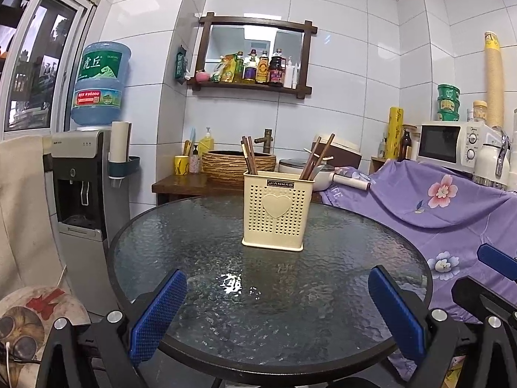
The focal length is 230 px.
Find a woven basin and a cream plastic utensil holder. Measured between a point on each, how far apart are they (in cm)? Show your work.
Woven basin: at (223, 167), depth ≈ 99.8 cm
Cream plastic utensil holder: at (277, 200), depth ≈ 45.6 cm
Offset in the image plane ≈ 28.9 cm
Depth offset = 99.8 - 45.6 = 54.2 cm
Straight-line distance = √(offset in the image plane² + depth offset²) = √(28.9² + 54.2²) = 61.4 cm
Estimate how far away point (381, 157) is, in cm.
143.6
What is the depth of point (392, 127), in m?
1.29
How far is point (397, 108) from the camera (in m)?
1.24
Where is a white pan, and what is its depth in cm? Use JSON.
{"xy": [326, 175], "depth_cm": 104.1}
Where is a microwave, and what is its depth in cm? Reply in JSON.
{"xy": [452, 145], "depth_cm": 84.6}
